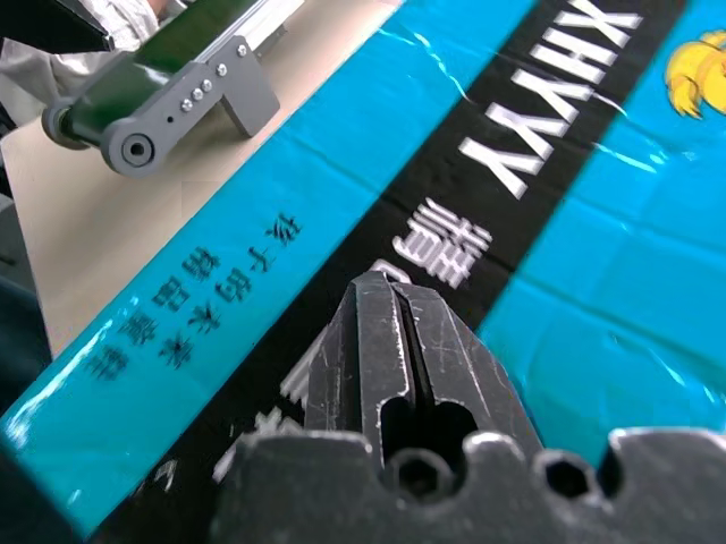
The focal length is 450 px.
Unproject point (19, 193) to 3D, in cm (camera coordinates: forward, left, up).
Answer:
(42.0, 32.2, 7.3)

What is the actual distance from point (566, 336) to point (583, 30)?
0.371 ft

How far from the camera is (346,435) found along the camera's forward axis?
0.05 metres

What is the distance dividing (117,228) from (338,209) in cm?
25.4

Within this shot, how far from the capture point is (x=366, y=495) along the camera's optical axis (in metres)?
0.04

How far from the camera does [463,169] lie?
0.14m

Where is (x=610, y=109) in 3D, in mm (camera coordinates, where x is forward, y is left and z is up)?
(140, -79, 51)

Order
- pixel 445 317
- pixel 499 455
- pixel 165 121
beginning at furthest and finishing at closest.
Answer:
1. pixel 165 121
2. pixel 445 317
3. pixel 499 455

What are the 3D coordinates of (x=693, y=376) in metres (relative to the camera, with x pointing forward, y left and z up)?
(0.102, -0.077, -0.025)

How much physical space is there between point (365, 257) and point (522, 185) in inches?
2.00

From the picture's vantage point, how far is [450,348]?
0.07 m

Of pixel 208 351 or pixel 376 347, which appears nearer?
pixel 376 347

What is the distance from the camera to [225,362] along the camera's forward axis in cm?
12.1

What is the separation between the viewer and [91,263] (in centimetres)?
31.1

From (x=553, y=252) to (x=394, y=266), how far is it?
43 millimetres

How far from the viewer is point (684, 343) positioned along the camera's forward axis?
4.16 inches

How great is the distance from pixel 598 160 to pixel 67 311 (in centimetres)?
30.8

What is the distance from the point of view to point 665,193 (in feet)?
0.41

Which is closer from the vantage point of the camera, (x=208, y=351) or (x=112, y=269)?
(x=208, y=351)

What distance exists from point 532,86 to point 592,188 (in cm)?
4.3

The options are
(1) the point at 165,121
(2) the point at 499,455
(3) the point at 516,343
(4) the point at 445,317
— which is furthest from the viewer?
(1) the point at 165,121

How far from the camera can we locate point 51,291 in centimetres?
30.9
